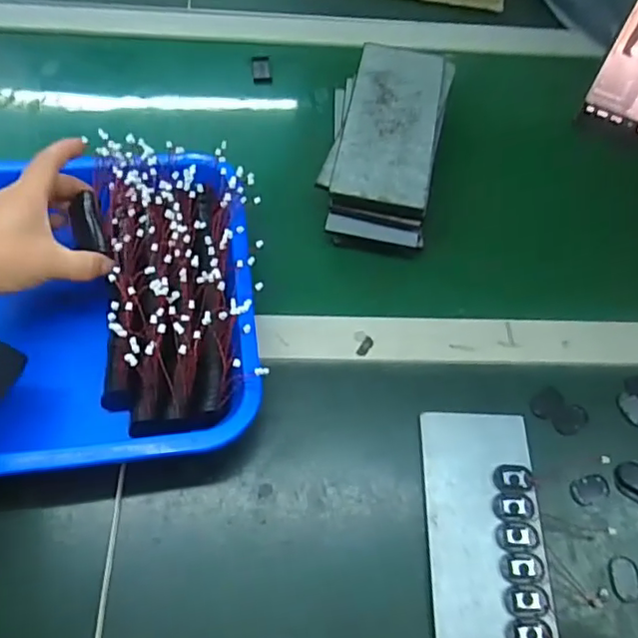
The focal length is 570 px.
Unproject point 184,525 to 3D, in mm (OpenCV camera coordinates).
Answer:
(-92, 141, 384)

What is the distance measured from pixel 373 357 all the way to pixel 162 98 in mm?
353

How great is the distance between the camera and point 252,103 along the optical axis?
1.976 feet

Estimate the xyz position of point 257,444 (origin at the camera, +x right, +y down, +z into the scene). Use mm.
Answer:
(-46, 92, 414)

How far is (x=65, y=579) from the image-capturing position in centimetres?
35.7

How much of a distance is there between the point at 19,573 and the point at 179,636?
10.7 cm

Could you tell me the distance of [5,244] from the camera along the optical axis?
371 millimetres

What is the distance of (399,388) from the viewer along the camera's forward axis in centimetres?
44.3

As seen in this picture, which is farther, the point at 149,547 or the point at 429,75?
the point at 429,75

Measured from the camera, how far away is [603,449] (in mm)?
427

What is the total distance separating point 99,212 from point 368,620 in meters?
0.358

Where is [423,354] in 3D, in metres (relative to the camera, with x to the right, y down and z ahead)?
(0.083, 0.030, 0.457)

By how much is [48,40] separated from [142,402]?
0.458 m

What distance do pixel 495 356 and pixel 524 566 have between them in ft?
0.519

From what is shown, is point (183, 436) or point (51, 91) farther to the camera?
point (51, 91)

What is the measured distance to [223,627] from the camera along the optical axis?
35.8cm

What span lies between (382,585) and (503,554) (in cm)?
8.5

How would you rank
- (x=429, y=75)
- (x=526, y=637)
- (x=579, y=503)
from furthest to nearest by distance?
1. (x=429, y=75)
2. (x=579, y=503)
3. (x=526, y=637)

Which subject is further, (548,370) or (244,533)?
(548,370)

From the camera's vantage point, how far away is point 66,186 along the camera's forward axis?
17.64 inches

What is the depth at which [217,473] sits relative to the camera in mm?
402

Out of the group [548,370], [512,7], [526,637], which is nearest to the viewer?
[526,637]

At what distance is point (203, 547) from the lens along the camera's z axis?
0.379 meters
